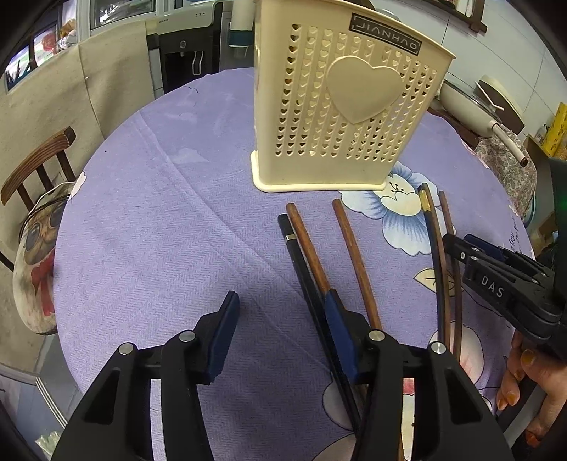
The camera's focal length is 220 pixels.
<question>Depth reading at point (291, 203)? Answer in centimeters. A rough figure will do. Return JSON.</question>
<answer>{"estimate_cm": 17}</answer>
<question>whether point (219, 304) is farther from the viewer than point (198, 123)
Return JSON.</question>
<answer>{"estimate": false}</answer>
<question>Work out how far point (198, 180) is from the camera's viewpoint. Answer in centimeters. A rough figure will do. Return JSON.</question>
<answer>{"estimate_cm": 18}</answer>
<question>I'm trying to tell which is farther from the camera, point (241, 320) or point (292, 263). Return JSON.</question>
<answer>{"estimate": "point (292, 263)"}</answer>
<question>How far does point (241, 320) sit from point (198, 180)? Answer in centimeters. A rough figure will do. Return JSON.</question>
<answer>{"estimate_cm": 13}</answer>
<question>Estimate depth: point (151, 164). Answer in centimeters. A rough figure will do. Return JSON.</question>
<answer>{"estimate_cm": 19}</answer>
